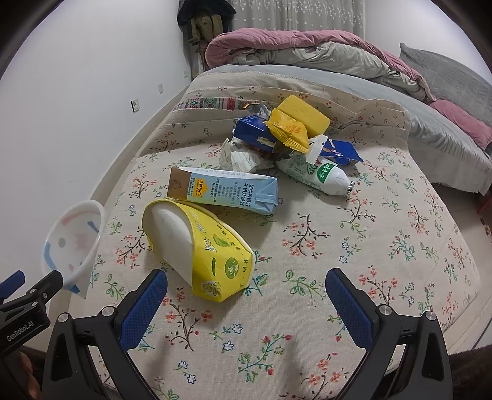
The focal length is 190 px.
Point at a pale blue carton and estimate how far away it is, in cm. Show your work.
Location: (224, 192)
Opposite edges: (221, 205), (226, 170)
Span in the image = √((226 - 221)² + (205 - 170)²) = 35 px
Actual span ≈ 3.6 cm
Distance from the camera = focal length · actual span / span in the image = 190 · 3.6 / 35 = 19.5 cm
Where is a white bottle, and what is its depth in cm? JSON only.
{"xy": [326, 177], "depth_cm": 22.6}
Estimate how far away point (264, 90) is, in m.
0.29
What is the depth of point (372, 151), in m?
0.32
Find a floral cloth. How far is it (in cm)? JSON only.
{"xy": [354, 246], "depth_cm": 18.8}
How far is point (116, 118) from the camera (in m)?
0.76
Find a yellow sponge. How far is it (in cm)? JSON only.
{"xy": [304, 112], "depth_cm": 26.8}
